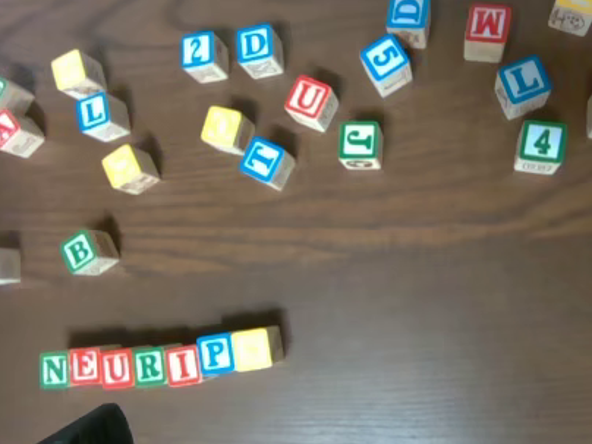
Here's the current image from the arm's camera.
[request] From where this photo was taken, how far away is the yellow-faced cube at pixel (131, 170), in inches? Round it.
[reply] 16 in.
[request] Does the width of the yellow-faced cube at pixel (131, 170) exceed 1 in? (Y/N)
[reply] Y.
